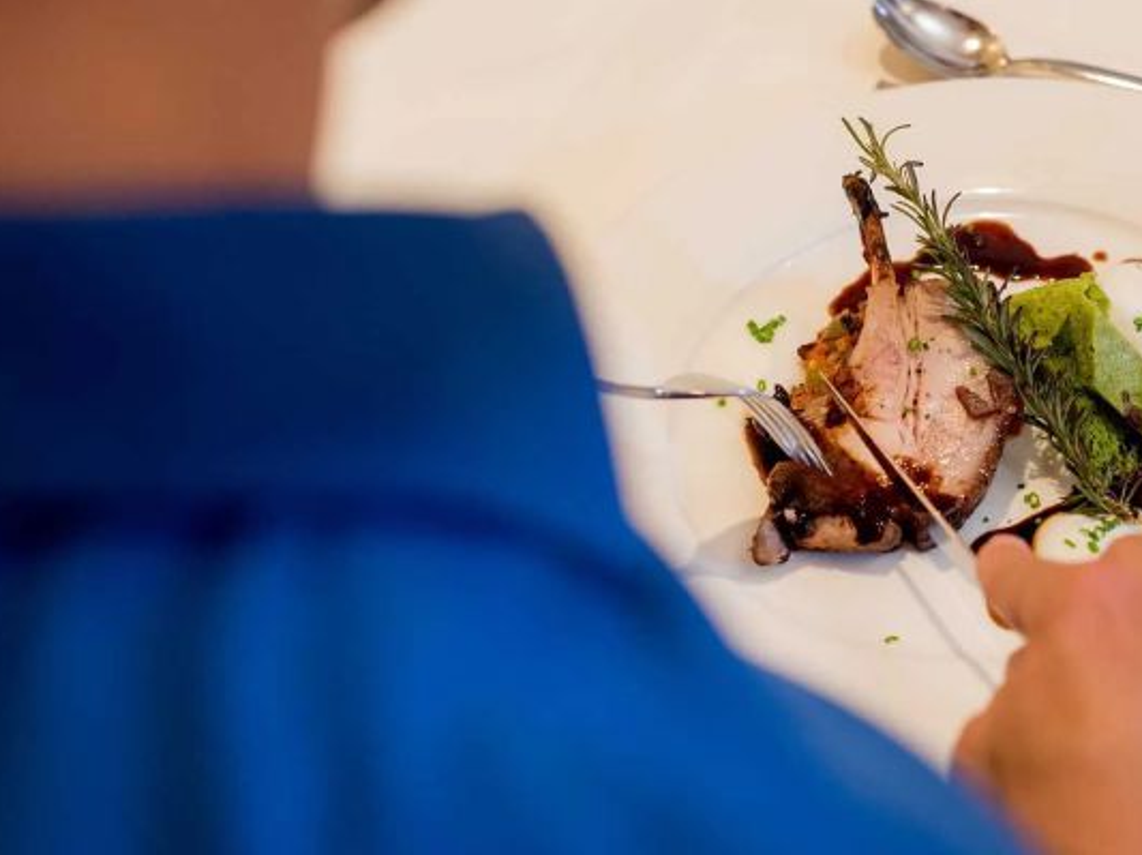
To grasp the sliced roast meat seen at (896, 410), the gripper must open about 7.6 centimeters.
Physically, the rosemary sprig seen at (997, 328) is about 16.9 centimeters in length.
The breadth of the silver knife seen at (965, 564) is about 2.3 centimeters.
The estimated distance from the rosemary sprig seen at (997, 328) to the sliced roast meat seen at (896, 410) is 4.6 centimeters.
